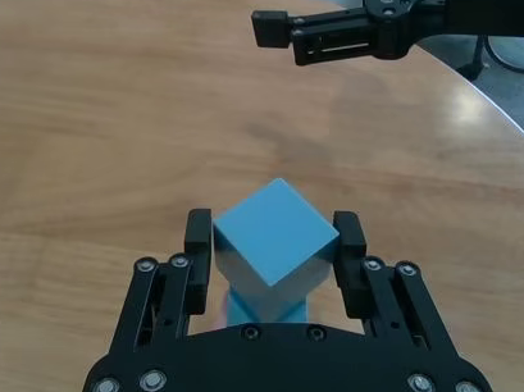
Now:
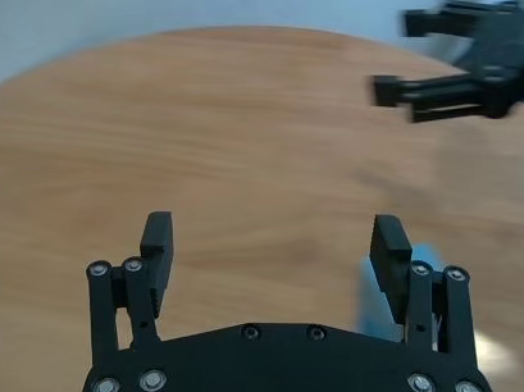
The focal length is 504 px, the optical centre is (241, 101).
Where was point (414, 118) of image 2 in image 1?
[304, 60]
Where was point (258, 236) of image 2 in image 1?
[131, 199]
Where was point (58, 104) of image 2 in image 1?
out of view
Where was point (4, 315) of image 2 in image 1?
out of view
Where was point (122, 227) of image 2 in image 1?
out of view
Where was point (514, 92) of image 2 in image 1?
[410, 30]
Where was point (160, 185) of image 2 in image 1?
[19, 144]
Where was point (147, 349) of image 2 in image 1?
on the gripper
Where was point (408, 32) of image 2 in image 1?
out of view
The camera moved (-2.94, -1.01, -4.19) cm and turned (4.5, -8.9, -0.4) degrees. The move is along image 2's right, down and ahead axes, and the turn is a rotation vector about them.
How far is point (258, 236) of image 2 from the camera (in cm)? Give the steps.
Same point in image 1: (131, 199)
Lens distortion: small
With the camera's turn undone = (131, 199) rotated by (-4.5, 8.9, 0.4) degrees = (209, 238)
Parallax in x = 209 - 258 = -49 px
Pixels from centre = 209 - 241 = -32 px
Depth = (focal length * move right - pixels from centre * move ahead) / parallax = (504 * (-2.94) - (-32) * (-4.19)) / (-49) = (-1481.76 - 134.08) / (-49) = -1615.84 / (-49) = 33.0 cm
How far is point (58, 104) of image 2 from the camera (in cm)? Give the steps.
Same point in image 1: out of view, so can't triangulate
Depth by eye ≈ 45.0 cm
